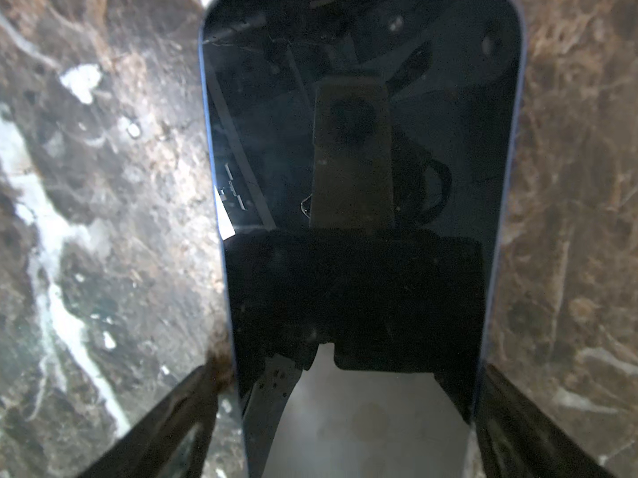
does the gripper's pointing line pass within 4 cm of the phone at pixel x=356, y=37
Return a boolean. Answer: False
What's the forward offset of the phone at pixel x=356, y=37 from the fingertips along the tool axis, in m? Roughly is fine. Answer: Approx. 0.02 m.
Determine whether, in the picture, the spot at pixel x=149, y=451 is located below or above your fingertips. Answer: Below.
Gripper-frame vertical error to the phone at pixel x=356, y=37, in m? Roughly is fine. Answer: Up 0.09 m.
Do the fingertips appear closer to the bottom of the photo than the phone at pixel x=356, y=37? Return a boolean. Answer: True.
